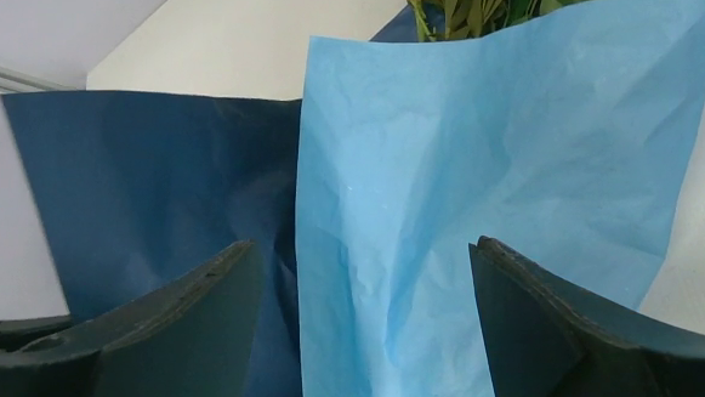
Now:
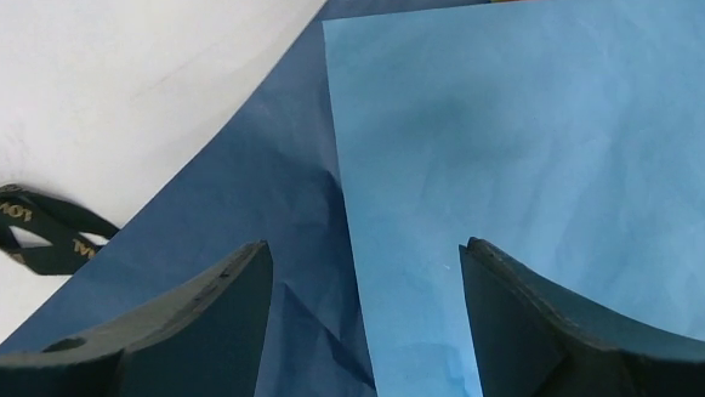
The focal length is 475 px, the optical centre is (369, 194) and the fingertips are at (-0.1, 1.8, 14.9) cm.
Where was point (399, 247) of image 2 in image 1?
[324, 168]
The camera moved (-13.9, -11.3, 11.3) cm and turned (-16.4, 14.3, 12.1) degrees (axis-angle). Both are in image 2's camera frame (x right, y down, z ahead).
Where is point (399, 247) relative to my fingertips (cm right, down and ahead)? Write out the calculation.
In image 1: (324, 168)
Lens distortion: small
Without the rotation = (324, 168) rotated by (16.4, -14.3, -12.1) degrees = (172, 45)
Parallax in x = 172 - 399 = -227 px
Pixels from centre = 172 - 369 = -197 px
Depth = (focal length · move right - pixels from centre · move ahead) / parallax = (475 · (-13.9) - (-197) · 11.3) / (-227) = (-6602.5 - (-2226.1)) / (-227) = -4376.4 / (-227) = 19.3 cm
Right of the camera = (x - centre x) · depth / focal length = (399 - 369) · 19.3 / 475 = 1.2 cm
Down from the camera = (y - centre y) · depth / focal length = (247 - 194) · 19.3 / 475 = 2.2 cm
Offset = (right, down, depth) - fingertips = (1.2, 2.2, 19.3) - (-0.1, 1.8, 14.9) = (1.3, 0.4, 4.4) cm
Between the fingers? no
